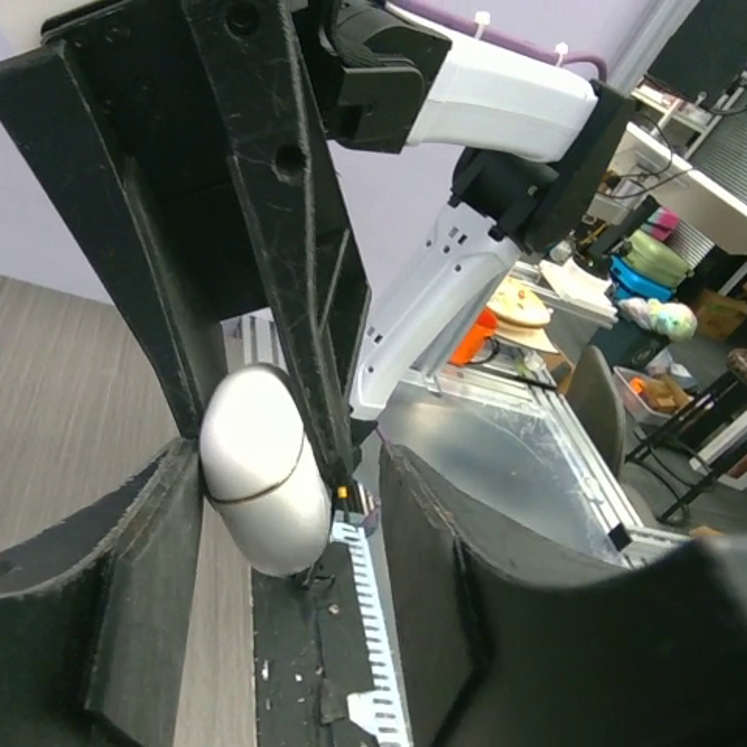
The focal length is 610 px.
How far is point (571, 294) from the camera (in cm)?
134.1
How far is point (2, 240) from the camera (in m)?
0.731
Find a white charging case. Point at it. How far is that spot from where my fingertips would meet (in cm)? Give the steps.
Where the fingertips would meet: at (291, 451), depth: about 14.9 cm
White charging case: at (262, 467), depth: about 13.2 cm
Ahead = object depth - fingertip depth = 13.2 - 14.9 = -1.7 cm
Right of the fingertips: about -0.6 cm
Down from the fingertips: about 0.1 cm
Total distance = sqrt(ahead^2 + right^2 + down^2) = sqrt((-1.7)^2 + (-0.6)^2 + 0.1^2) = 1.8 cm
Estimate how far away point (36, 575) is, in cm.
6.8
